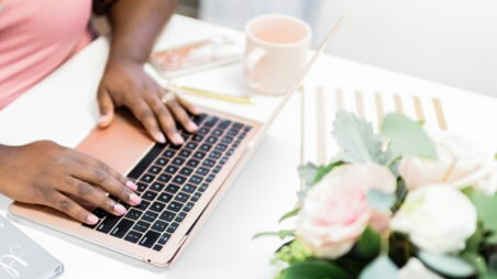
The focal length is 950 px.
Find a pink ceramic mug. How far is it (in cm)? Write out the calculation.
Position in the image: (275, 52)
Endpoints: (264, 92), (285, 15)
Size in the image = √((285 - 264)² + (92 - 15)²) = 80 px
True size ≈ 10.2 cm
Distance = focal length · true size / size in the image = 950 · 10.2 / 80 = 121.1 cm
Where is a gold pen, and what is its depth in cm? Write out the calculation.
Position in the image: (212, 95)
Endpoints: (168, 87), (254, 102)
Size in the image = √((254 - 168)² + (102 - 87)²) = 87 px
True size ≈ 11.2 cm
Distance = focal length · true size / size in the image = 950 · 11.2 / 87 = 122.3 cm
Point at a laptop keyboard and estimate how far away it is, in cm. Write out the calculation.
Position in the image: (174, 181)
Endpoints: (119, 236), (231, 122)
Size in the image = √((231 - 119)² + (236 - 122)²) = 160 px
True size ≈ 18.3 cm
Distance = focal length · true size / size in the image = 950 · 18.3 / 160 = 108.7 cm
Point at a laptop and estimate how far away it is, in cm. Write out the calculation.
Position in the image: (165, 180)
Endpoints: (73, 236), (340, 22)
Size in the image = √((340 - 73)² + (236 - 22)²) = 342 px
True size ≈ 39.2 cm
Distance = focal length · true size / size in the image = 950 · 39.2 / 342 = 108.9 cm
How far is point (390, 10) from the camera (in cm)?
138.7
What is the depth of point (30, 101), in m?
1.226
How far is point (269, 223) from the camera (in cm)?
105.2
